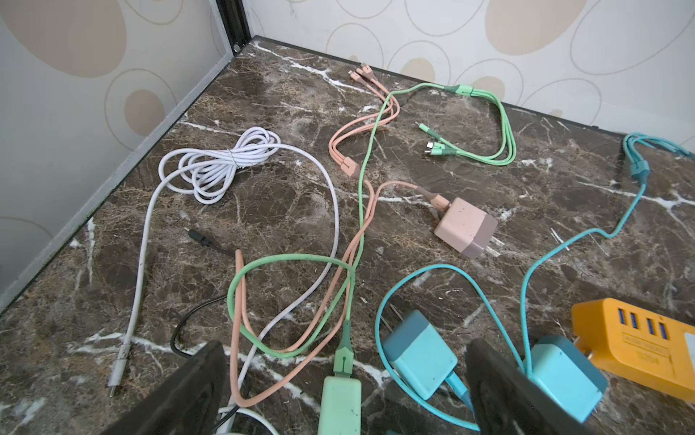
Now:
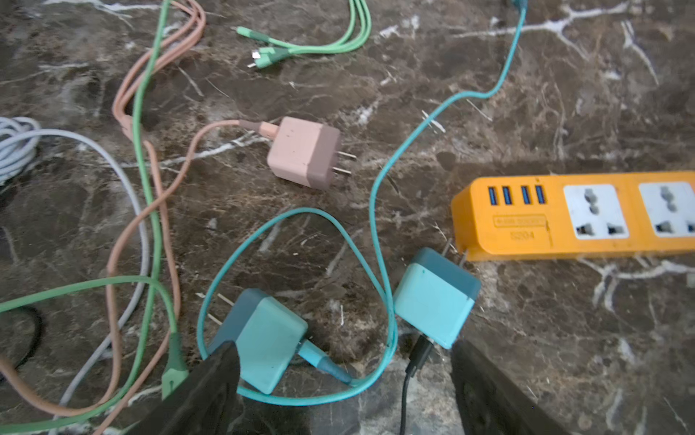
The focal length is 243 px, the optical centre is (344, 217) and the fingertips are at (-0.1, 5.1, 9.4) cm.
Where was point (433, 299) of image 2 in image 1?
[567, 381]
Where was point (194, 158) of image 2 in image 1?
[377, 200]
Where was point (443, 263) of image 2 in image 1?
[578, 354]
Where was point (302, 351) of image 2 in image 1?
[451, 378]
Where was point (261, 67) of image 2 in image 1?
[431, 155]
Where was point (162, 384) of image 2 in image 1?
[334, 357]
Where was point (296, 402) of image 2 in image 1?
[444, 417]
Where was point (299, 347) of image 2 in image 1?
[450, 373]
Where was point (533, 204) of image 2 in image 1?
[657, 336]
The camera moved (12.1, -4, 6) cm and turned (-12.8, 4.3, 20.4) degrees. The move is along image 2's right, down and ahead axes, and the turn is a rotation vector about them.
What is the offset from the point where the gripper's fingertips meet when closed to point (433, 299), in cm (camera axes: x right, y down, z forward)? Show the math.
In image 1: (567, 381)
Lens distortion: small
Corrected for the turn = (567, 381) rotated by (12.8, -4.3, -20.4) degrees = (548, 235)
Parallax in x = 548 - 433 = 115 px
Pixels from centre = 548 - 344 = 204 px
Depth = (focal length · move right - pixels from centre · move ahead) / parallax = (243 · 12.1 - 204 · 6) / 115 = (2940.3 - 1224) / 115 = 1716.3 / 115 = 14.9 cm
Right of the camera ≈ 5.5 cm
Down from the camera ≈ 4.7 cm
From the fingertips = (right, down, depth) - fingertips = (5.5, 4.7, 14.9) - (-0.1, 5.1, 9.4) = (5.6, -0.4, 5.5) cm
Between the fingers? no
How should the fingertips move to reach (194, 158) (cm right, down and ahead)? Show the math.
In image 1: (377, 200)
Lens distortion: small
Corrected for the turn = (377, 200) rotated by (12.8, -4.3, -20.4) degrees = (342, 137)
Parallax in x = 342 - 194 = 148 px
Pixels from centre = 342 - 344 = -2 px
Depth = (focal length · move right - pixels from centre · move ahead) / parallax = (243 · 12.1 - (-2) · 6) / 148 = (2940.3 - (-12)) / 148 = 2952.3 / 148 = 19.9 cm
Right of the camera ≈ -12.3 cm
Down from the camera ≈ -4.5 cm
From the fingertips = (right, down, depth) - fingertips = (-12.3, -4.5, 19.9) - (-0.1, 5.1, 9.4) = (-12.2, -9.6, 10.5) cm
Between the fingers? no
